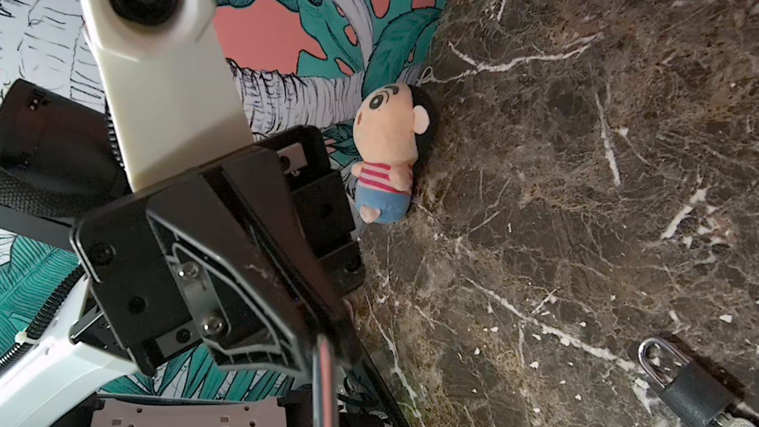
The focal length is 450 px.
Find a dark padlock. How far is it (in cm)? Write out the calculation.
Position in the image: (699, 398)
Opposite edges: (662, 400), (696, 362)
Span in pixels = sqrt((696 - 662)^2 + (400 - 362)^2) = 51 px
Real span ≈ 3.0 cm
Depth = focal length * real span / span in pixels = 450 * 3.0 / 51 = 26.5 cm
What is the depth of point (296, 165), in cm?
18.5
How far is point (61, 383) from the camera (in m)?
0.315
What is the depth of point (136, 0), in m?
0.128
